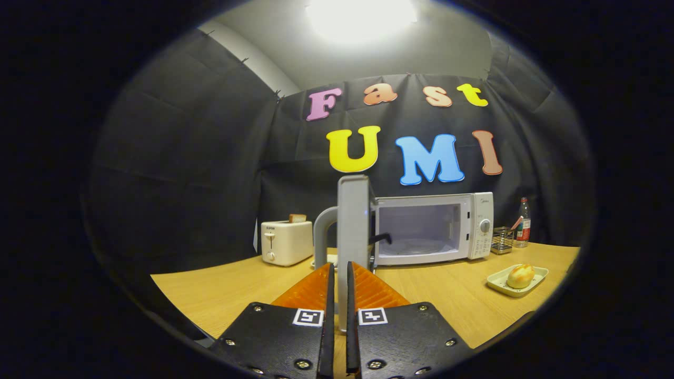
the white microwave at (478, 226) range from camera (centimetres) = 37.3
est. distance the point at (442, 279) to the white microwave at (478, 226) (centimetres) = 20.4
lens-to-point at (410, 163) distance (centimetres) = 80.0
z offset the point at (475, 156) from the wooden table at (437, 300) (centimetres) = 44.4
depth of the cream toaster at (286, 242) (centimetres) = 51.0
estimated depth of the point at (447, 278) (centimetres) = 31.7
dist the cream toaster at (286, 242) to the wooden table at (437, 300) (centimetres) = 45.8
